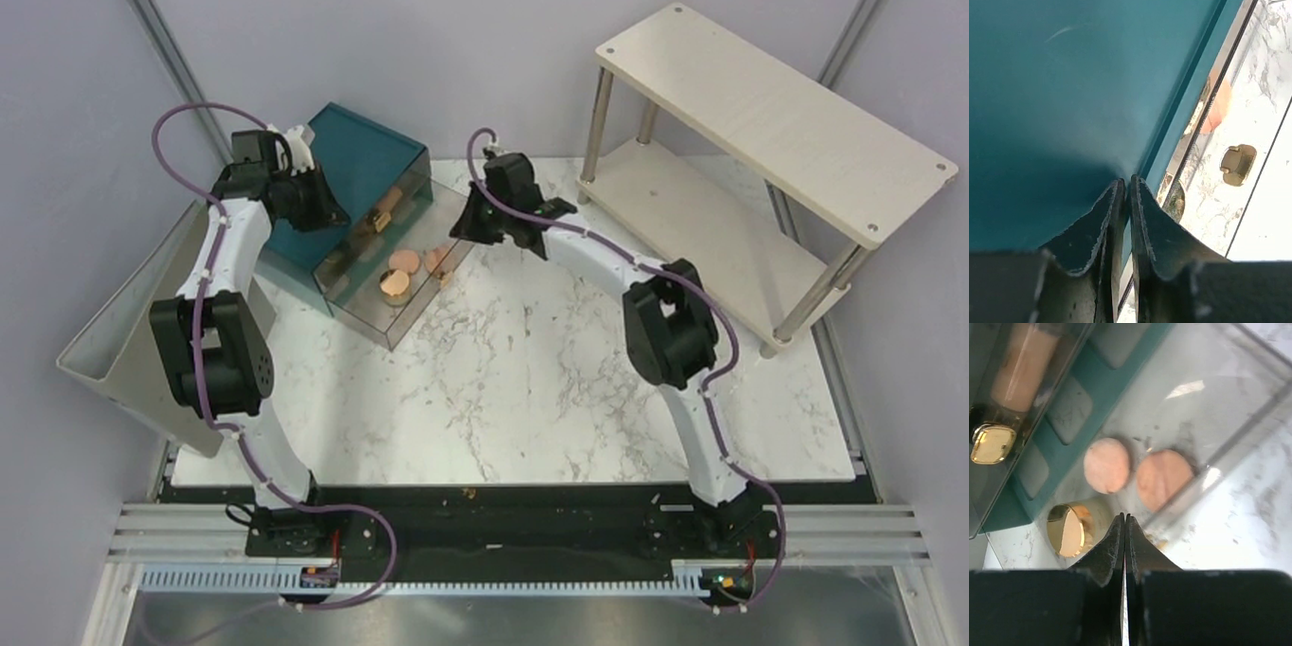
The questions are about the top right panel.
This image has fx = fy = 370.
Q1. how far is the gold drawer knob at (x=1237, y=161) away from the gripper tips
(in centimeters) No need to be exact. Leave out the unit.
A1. 20

